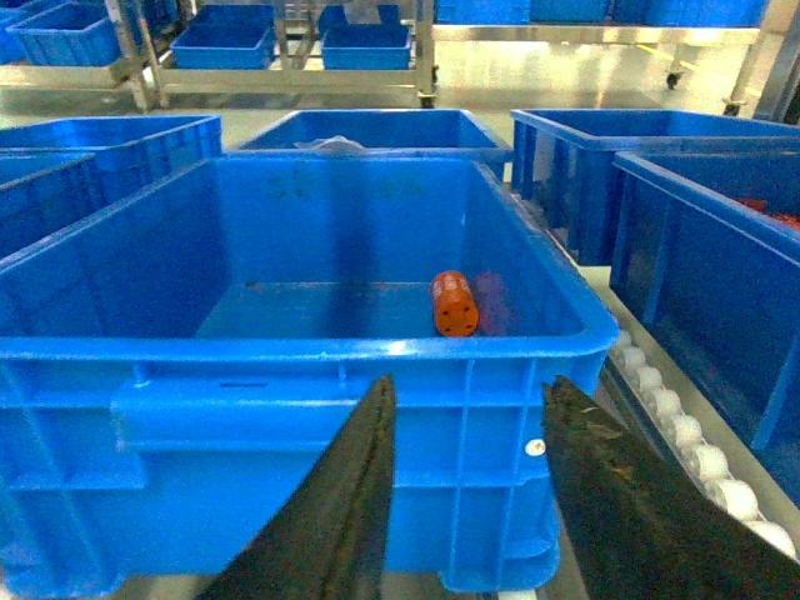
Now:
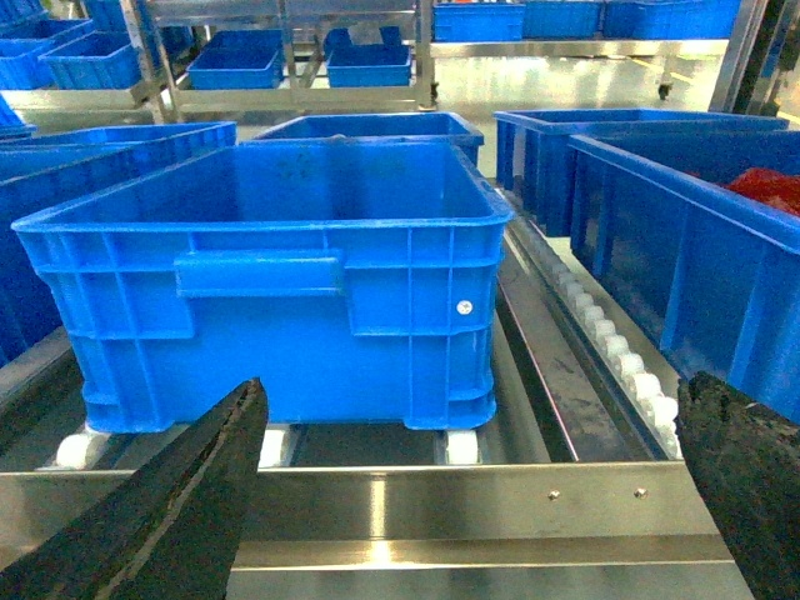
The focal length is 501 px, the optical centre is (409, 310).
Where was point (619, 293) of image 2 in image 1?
[679, 353]
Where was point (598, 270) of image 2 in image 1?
[649, 319]
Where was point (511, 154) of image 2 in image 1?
[532, 158]
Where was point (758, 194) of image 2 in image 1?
out of view
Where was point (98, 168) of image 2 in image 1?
[48, 185]
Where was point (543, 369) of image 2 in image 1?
hidden
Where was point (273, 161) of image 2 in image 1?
[263, 176]
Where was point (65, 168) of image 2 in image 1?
[2, 189]
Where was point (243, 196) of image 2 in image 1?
[227, 216]
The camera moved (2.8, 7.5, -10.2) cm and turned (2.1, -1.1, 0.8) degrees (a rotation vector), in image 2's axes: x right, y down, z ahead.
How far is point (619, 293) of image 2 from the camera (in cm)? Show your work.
Match in image 1: (679, 353)
Lens distortion: small
Without the rotation = (679, 353) rotated by (-2.1, 1.1, -0.8) degrees = (693, 368)
Parallax in y = 368 − 293 = 75 px
Pixels from centre = 368 − 310 = 58 px
Depth = (focal length × move down − pixels from centre × move ahead) / parallax = (501 × 7.5 − 58 × (-10.2)) / 75 = (3757.5 − (-591.6)) / 75 = 4349.1 / 75 = 58.0 cm
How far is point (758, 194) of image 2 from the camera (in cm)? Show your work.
Match in image 1: out of view, so can't triangulate
Depth by eye ≈ 62.3 cm
